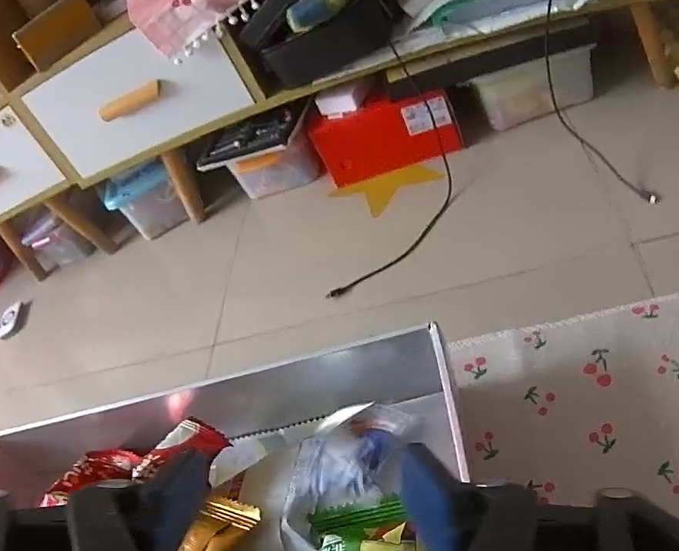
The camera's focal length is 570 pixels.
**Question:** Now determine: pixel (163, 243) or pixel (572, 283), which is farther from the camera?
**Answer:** Pixel (163, 243).

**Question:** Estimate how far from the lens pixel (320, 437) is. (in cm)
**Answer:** Approximately 22.4 centimeters.

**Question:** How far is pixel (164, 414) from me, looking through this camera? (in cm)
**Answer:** Approximately 24.1 centimeters.

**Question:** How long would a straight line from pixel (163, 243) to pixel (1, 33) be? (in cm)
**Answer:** Approximately 49.2 centimeters.

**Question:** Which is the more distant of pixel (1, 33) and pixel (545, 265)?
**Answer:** Pixel (1, 33).

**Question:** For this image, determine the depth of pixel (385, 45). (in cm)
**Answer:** Approximately 75.9 centimeters.

